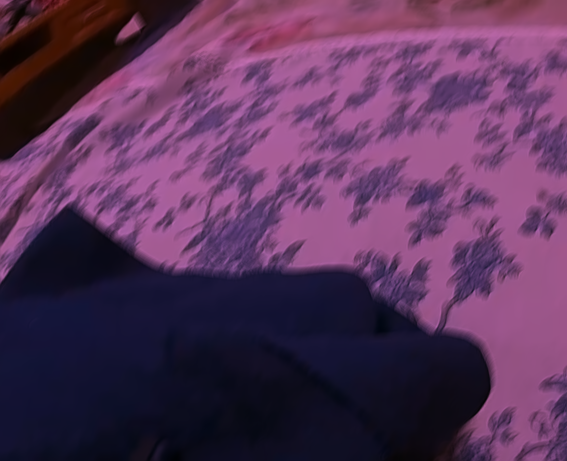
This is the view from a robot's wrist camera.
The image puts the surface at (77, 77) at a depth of 136.1 centimeters.
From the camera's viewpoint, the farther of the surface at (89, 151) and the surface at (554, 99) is the surface at (89, 151).
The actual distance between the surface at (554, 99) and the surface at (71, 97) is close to 128.4 centimeters.
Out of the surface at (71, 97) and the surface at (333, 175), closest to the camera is the surface at (333, 175).
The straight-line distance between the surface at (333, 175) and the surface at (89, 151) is 30.7 centimeters.
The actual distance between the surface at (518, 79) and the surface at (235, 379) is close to 31.6 centimeters.
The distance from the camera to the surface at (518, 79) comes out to 31.0 centimeters.
